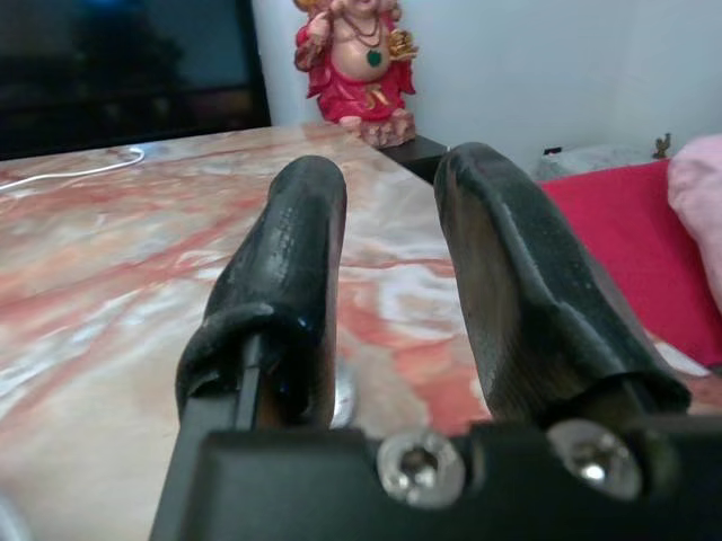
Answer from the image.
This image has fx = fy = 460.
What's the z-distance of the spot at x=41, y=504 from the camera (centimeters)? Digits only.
19.4
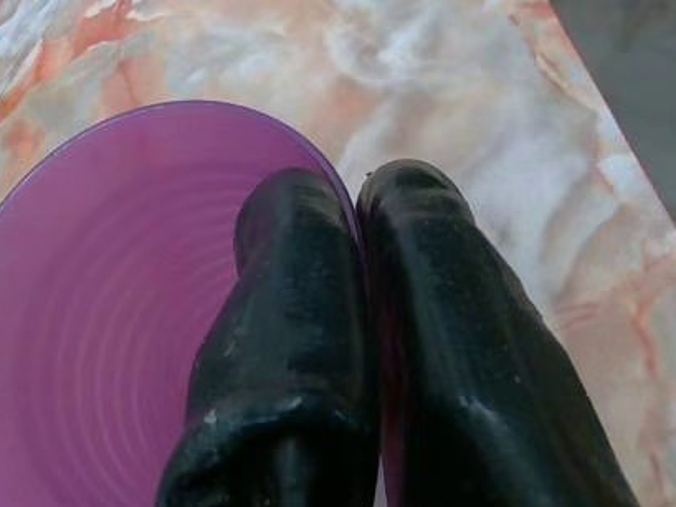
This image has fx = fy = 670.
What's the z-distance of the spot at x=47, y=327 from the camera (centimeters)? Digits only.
13.5
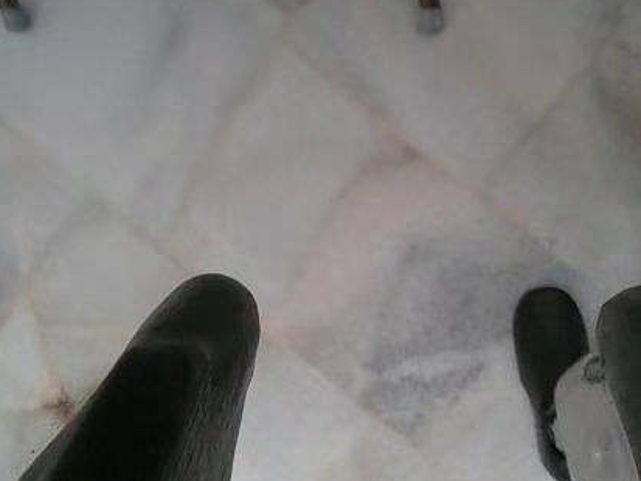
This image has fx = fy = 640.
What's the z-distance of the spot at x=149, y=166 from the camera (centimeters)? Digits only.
71.1
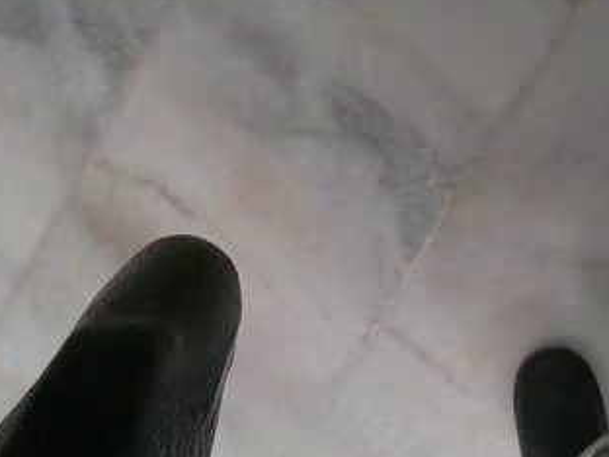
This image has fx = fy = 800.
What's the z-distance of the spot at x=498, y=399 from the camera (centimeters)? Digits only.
62.8
